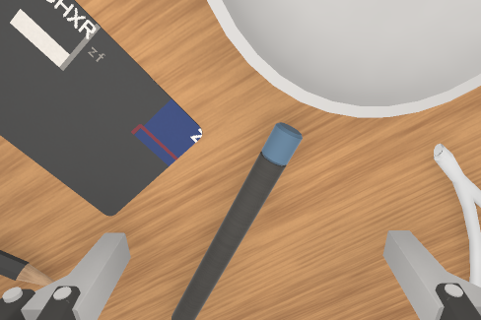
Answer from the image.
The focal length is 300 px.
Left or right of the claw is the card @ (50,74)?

Left.

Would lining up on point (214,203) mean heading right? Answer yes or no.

No.

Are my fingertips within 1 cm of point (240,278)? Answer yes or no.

No.

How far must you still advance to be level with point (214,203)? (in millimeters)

~5 mm.

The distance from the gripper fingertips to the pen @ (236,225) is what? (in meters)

~0.015 m.

